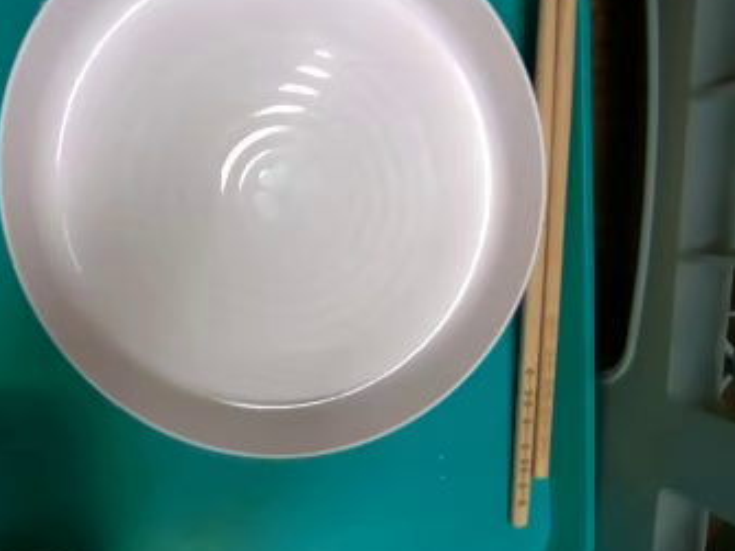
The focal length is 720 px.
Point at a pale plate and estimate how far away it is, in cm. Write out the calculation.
Position in the image: (273, 145)
Edges: (5, 220), (540, 220)
Apparent span = 540 - 5 = 535 px
Physical span ≈ 18.4 cm
Distance from the camera = focal length * physical span / apparent span = 720 * 18.4 / 535 = 24.8 cm
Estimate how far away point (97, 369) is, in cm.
24.2
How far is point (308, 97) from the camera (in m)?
0.25
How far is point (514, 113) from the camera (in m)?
0.26
